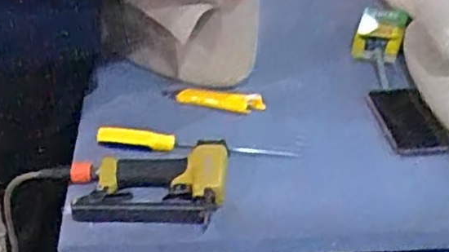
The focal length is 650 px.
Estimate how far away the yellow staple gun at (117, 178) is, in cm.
85.7
